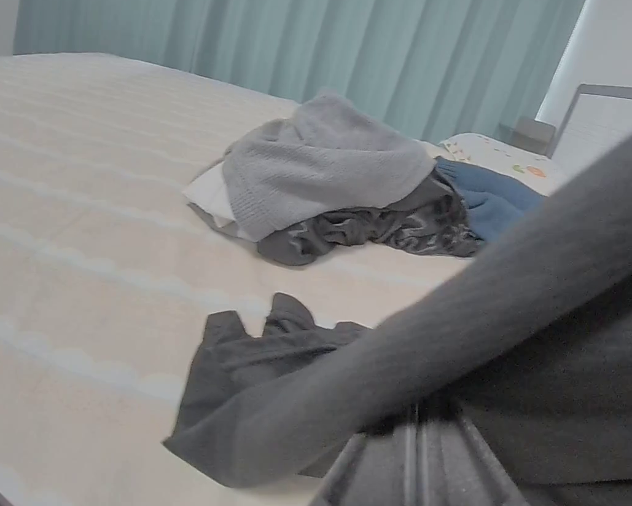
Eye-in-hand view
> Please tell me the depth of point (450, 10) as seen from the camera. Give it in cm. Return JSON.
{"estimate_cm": 107.9}
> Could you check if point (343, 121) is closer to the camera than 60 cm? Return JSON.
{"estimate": true}
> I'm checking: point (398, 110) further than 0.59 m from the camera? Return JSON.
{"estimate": true}
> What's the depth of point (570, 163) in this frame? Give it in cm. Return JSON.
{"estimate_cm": 83.2}
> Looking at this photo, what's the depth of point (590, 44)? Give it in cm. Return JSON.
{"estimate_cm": 80.9}
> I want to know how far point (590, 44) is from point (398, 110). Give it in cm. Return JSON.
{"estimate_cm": 92.0}
